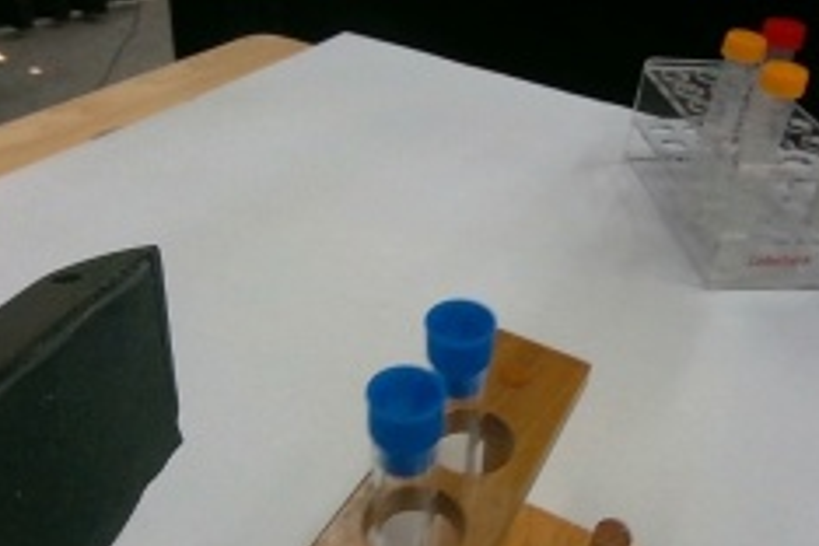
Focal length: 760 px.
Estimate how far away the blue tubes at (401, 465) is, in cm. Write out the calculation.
True span ≈ 1.1 cm
Edges: (376, 465), (432, 465)
Span in the image = 432 − 376 = 56 px
Distance from the camera = focal length × true span ÷ span in the image = 760 × 1.1 ÷ 56 = 14.9 cm
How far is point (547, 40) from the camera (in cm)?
124.8
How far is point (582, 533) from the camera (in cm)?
25.8
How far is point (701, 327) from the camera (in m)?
0.388
